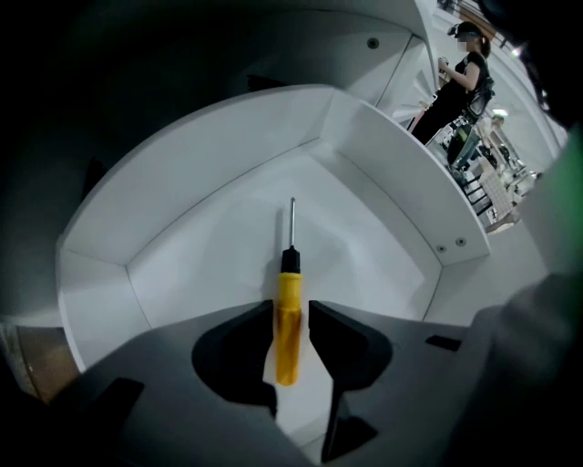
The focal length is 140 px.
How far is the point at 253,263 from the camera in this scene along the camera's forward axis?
0.11 m

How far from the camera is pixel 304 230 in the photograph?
0.13 m

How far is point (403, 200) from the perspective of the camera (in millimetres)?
150

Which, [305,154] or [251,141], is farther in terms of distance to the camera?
[305,154]

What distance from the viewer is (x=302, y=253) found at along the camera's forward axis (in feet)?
0.40

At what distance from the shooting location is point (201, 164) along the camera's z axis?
9.3 cm

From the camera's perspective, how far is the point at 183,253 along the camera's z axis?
10.4 cm

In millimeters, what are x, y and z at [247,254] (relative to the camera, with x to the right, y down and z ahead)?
(-37, 18, 113)

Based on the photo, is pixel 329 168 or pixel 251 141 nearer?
pixel 251 141

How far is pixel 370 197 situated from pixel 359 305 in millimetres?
125

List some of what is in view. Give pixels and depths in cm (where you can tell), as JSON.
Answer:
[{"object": "open white drawer", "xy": [383, 155], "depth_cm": 13.7}, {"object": "thin metal shaft", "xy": [292, 223]}]

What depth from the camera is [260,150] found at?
128mm

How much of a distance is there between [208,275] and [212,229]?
4.1cm

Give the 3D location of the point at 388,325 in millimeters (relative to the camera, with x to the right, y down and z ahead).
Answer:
(107, 101, 115)

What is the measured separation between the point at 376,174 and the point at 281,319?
20.0 cm

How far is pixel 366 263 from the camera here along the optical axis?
0.13 metres

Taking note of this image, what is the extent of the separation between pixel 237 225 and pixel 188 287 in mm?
69
